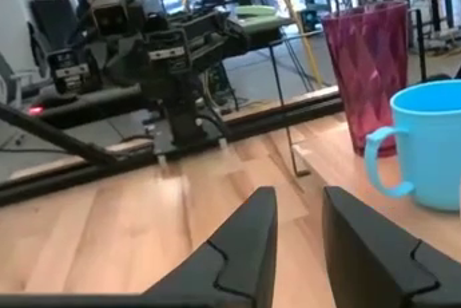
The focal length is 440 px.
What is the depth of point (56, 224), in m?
0.603
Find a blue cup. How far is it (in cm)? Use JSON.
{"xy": [434, 127], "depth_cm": 32.7}
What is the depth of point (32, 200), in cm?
71.0
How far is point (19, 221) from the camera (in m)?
0.640
